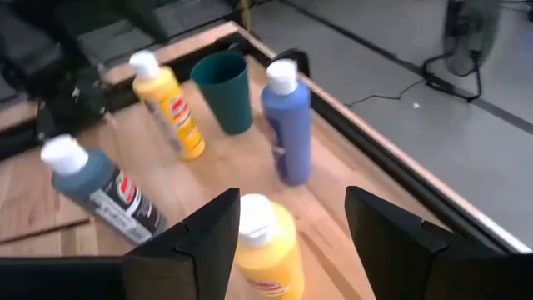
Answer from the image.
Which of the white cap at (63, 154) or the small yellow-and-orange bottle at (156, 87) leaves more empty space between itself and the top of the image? the white cap
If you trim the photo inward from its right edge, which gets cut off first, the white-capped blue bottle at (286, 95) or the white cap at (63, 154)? the white-capped blue bottle
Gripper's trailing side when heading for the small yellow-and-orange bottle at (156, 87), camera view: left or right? right
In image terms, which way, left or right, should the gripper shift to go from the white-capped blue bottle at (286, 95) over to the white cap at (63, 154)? left
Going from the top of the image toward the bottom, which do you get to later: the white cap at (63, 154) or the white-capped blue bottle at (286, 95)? the white cap
